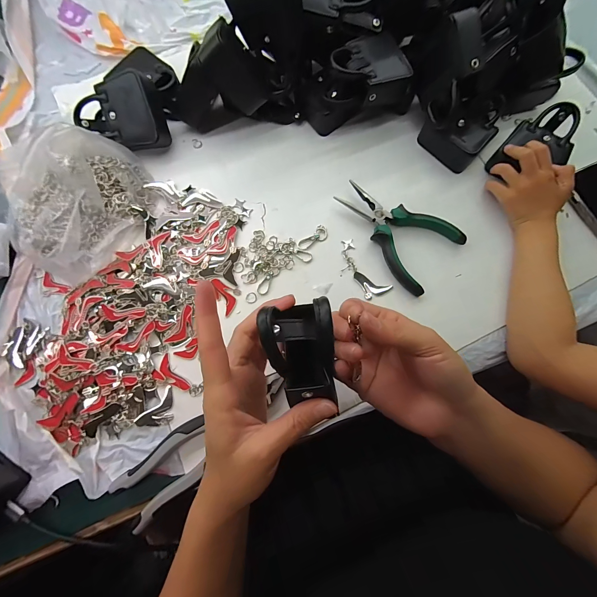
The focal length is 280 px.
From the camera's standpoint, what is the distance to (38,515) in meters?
0.276

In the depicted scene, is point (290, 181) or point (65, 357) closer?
point (65, 357)

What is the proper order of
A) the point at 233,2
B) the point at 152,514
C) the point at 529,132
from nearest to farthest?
1. the point at 152,514
2. the point at 233,2
3. the point at 529,132

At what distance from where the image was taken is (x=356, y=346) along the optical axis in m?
0.179

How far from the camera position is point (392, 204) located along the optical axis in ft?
1.210

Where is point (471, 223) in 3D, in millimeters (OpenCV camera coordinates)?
(215, -94, 353)

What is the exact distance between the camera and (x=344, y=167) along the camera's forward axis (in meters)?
0.377

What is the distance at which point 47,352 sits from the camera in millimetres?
311

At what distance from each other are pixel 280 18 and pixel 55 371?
1.443 feet

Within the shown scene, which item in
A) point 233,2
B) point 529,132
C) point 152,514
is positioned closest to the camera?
point 152,514

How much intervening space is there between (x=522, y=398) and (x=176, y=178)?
0.605m

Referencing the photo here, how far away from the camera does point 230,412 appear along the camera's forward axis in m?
0.186

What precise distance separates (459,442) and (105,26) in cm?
67.3

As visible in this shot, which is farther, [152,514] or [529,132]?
[529,132]

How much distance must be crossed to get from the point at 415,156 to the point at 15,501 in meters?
0.590

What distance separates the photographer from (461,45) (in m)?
0.292

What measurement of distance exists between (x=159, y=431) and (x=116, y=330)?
0.120 m

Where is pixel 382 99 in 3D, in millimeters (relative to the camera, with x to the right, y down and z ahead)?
(102, -244, 348)

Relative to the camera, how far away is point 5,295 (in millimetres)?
328

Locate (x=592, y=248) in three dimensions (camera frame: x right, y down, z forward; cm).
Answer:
(36.1, -6.1, 34.8)

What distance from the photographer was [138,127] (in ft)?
1.121

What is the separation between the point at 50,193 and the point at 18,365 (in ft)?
0.645

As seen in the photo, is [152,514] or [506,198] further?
[506,198]
